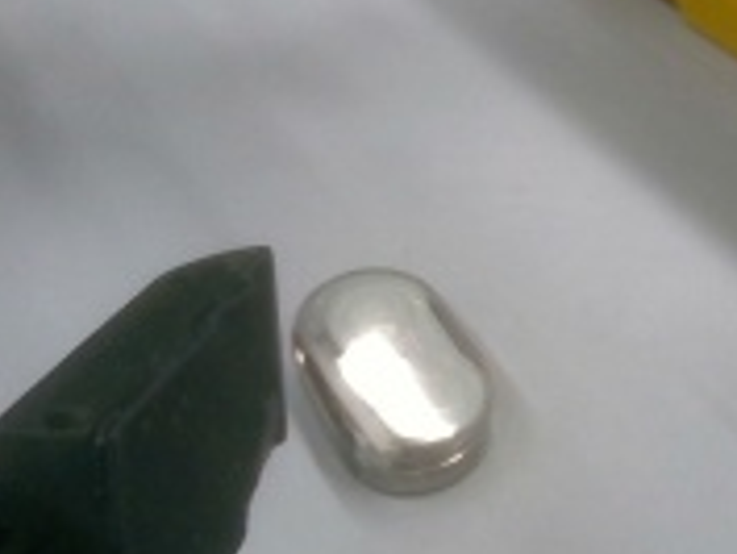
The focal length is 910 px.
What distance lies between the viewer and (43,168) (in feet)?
1.073

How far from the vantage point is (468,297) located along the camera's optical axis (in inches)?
10.52

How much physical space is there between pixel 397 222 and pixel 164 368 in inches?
8.53

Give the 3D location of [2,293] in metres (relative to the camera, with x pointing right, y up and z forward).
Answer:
(-0.105, -0.004, 0.288)

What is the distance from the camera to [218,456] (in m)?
0.087

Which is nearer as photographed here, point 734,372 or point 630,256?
point 734,372

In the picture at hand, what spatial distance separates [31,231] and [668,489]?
20.9 centimetres

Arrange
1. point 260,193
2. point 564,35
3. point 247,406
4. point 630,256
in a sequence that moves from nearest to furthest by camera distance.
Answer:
1. point 247,406
2. point 630,256
3. point 260,193
4. point 564,35

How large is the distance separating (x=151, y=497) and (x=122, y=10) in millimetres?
355

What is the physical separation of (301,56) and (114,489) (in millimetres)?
309

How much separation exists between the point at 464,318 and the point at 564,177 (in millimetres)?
71

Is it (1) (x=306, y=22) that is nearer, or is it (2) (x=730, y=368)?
(2) (x=730, y=368)

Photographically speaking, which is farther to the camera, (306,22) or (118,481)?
(306,22)

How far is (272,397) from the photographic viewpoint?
3.85 inches

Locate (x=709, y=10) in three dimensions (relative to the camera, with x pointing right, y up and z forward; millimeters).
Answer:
(137, 108, 343)

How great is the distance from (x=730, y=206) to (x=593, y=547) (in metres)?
0.132

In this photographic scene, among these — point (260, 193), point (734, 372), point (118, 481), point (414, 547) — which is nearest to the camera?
point (118, 481)

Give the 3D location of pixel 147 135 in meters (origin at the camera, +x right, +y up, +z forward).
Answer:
(-0.075, 0.050, 0.334)

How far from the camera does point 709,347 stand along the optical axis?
0.245m

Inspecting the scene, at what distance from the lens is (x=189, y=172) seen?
1.043 ft

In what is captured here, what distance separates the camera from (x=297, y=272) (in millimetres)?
282

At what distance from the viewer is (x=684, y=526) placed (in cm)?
21.0

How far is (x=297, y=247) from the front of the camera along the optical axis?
0.289 meters
